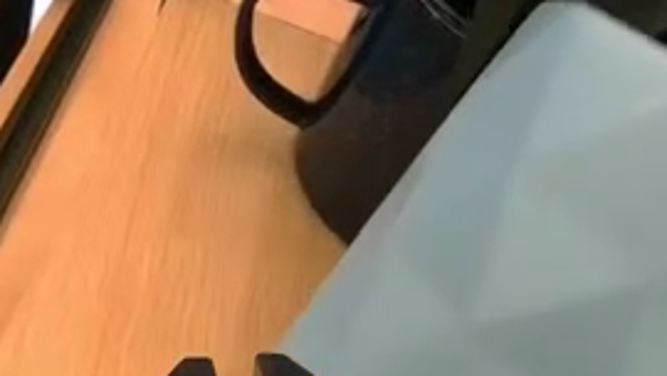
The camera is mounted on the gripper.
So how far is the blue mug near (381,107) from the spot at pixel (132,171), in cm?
8.2 cm.

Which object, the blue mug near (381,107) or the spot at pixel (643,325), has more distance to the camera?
The blue mug near (381,107).

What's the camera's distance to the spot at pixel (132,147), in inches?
10.4 in.

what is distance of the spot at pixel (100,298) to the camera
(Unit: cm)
21.9 cm.

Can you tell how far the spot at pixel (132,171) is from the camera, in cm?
25.7 cm.

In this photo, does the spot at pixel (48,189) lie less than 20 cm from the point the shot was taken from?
No.

